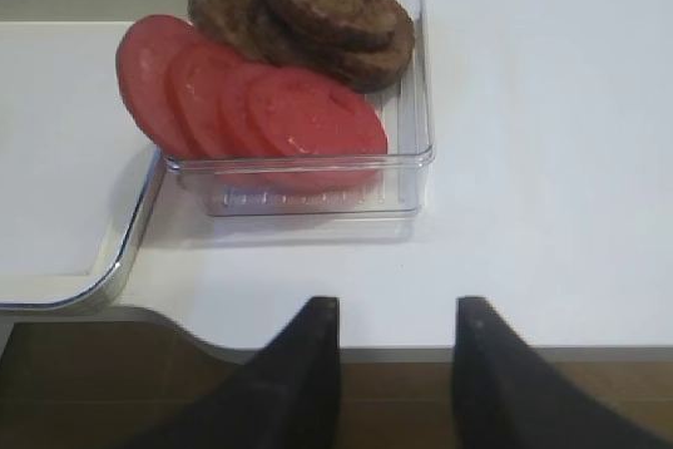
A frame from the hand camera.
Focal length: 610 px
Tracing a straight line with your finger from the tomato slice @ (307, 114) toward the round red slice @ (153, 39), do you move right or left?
Left
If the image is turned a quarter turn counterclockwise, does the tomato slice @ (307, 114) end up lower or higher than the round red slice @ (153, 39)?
Higher
